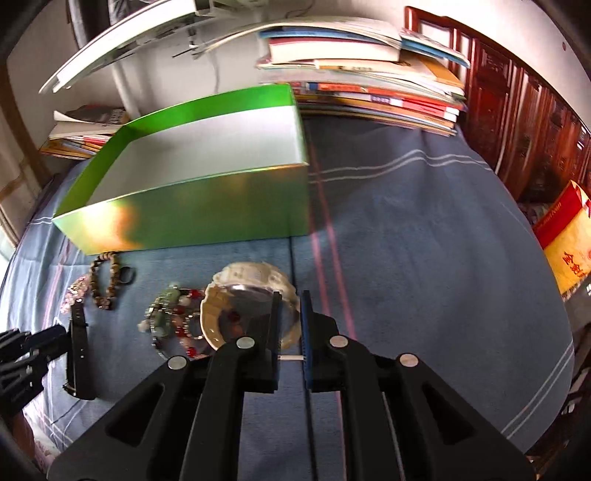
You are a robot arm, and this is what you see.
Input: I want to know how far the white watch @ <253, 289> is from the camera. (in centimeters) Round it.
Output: I'd say 12 centimeters.
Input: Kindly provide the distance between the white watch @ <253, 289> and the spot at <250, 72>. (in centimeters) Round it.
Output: Around 52 centimeters.
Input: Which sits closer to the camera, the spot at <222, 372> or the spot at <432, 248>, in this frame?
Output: The spot at <222, 372>.
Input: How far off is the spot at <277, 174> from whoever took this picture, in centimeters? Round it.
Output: 14 centimeters, roughly.
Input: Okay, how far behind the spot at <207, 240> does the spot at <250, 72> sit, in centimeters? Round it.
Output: by 23 centimeters
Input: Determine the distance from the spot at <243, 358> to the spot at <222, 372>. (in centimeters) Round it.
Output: It's about 1 centimeter.
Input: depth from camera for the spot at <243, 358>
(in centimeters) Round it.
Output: 7 centimeters or so.
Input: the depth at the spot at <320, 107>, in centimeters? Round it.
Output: About 29 centimeters from the camera.
